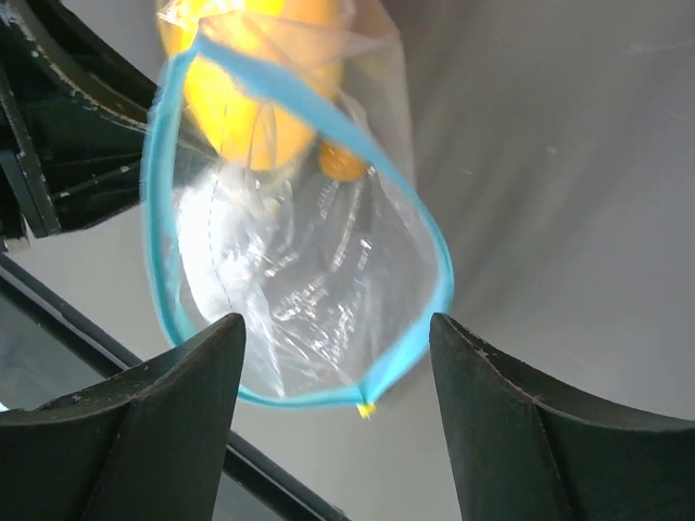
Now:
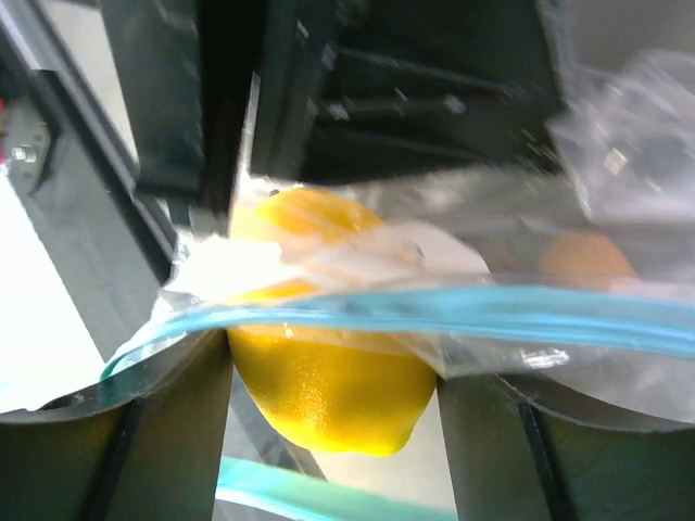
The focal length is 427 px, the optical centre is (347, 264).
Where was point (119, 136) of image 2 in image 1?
[37, 279]
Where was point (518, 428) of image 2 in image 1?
on the gripper
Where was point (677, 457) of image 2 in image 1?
on the gripper
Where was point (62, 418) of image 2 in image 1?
on the gripper
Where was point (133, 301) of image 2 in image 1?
hidden
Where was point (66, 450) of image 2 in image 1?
on the gripper
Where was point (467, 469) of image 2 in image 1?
on the gripper
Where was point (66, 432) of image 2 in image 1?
on the gripper
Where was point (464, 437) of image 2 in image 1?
on the gripper
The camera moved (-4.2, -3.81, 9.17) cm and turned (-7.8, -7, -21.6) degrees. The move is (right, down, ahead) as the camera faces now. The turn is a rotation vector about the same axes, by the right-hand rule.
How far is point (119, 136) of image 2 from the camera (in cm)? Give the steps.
Same point in image 1: (37, 279)
Lens distortion: small
With the camera's turn undone = (37, 279) rotated by (7.8, 7, 21.6) degrees = (129, 123)
Parallax in y = 123 - 136 = -13 px
Pixels from centre = 123 - 264 = -141 px
Depth = (focal length * move down - pixels from centre * move ahead) / parallax = (427 * (-3.81) - (-141) * 9.17) / (-13) = (-1626.87 - (-1292.97)) / (-13) = -333.9 / (-13) = 25.7 cm
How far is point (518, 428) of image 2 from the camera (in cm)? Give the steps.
Same point in image 1: it moves with the camera, so can't triangulate
Depth: about 7.5 cm
